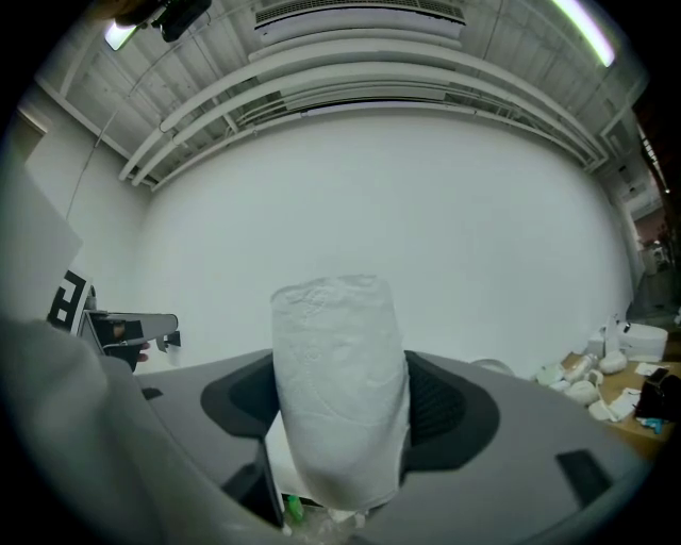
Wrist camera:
| camera depth of the point at <293, 181> | 0.794 m |
| closest to lens, the point at <289, 227> or the point at <442, 245> | the point at <442, 245> |
| lens-to-point at <219, 278> distance | 0.720 m |
| far object the point at <284, 149> vs the point at <382, 167> | the point at <284, 149> |
| measured depth of the point at <378, 138> | 0.809 m |
